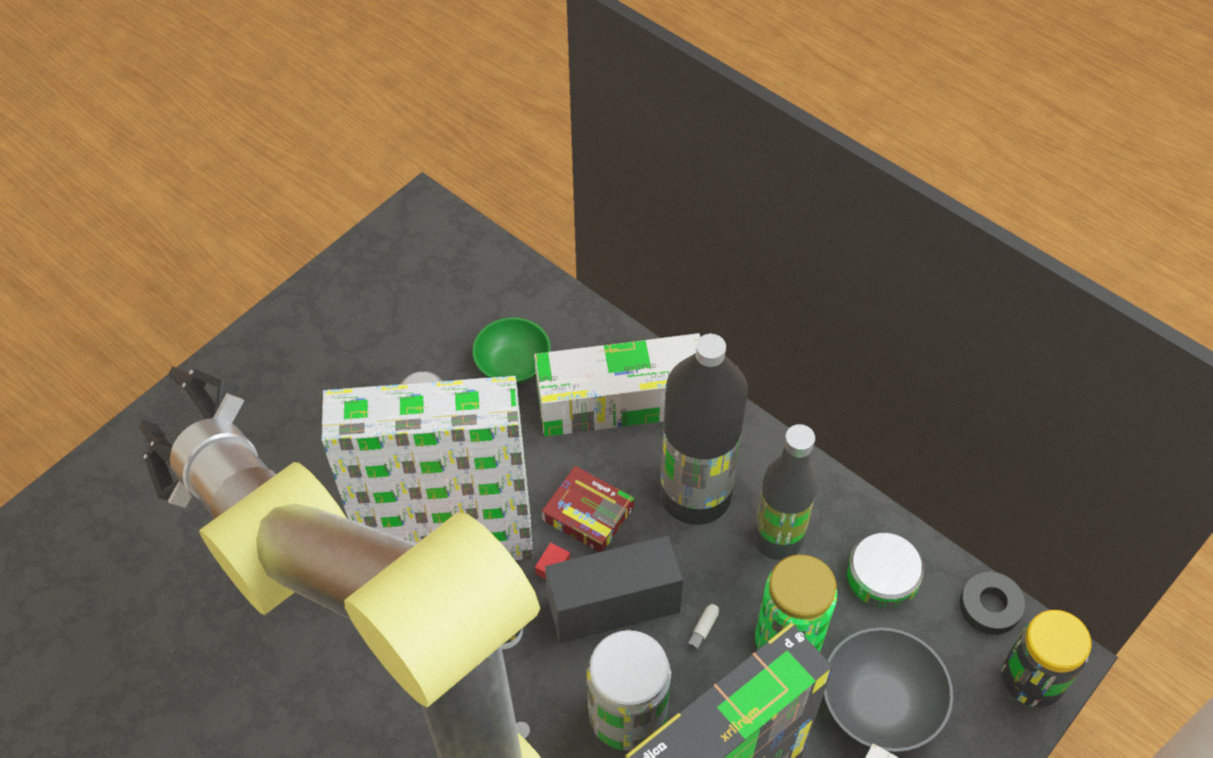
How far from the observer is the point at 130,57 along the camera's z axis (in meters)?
3.297

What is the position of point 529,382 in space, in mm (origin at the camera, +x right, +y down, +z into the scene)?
(-99, 4, 1766)

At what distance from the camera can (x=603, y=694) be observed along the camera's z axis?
139.4 centimetres

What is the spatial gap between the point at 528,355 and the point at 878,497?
18.81 inches

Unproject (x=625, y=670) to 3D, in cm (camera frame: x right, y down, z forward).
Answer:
(2.0, 29.7, 140.6)

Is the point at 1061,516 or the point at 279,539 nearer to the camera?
the point at 279,539

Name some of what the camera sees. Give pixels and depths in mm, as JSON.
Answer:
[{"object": "box", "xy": [588, 509], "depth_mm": 1637}]

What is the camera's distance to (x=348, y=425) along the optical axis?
4.518 feet

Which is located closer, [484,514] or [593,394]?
[484,514]

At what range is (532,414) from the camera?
1.739 m

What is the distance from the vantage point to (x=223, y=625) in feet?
5.194

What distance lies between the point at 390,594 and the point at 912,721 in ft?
2.621

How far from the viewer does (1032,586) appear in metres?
2.202

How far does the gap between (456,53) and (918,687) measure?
86.97 inches

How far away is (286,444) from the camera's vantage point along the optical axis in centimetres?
171.6

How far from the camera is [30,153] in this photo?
3.126 meters

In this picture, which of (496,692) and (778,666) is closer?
(496,692)

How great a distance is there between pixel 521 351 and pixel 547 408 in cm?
14.4
